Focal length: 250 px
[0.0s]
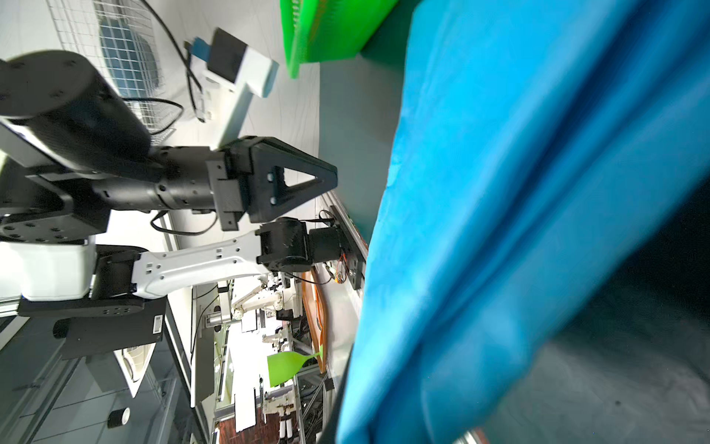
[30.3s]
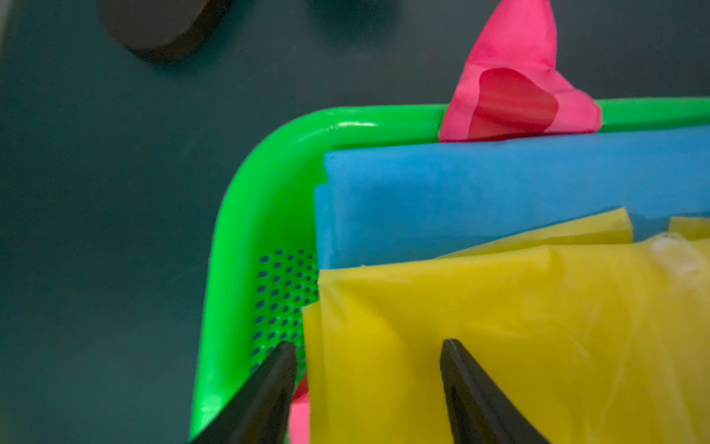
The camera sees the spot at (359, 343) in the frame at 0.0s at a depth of 3.9 inches.
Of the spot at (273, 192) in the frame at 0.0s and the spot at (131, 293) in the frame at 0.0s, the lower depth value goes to the spot at (273, 192) in the frame at 0.0s.
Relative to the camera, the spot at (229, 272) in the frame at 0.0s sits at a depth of 15.6 inches.
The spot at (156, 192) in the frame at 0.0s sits 8.8 inches from the camera.
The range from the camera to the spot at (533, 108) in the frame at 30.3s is 4.5 inches.
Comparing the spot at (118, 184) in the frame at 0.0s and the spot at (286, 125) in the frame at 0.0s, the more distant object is the spot at (286, 125) in the frame at 0.0s.
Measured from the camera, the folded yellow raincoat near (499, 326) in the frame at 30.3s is 3.7 inches away.
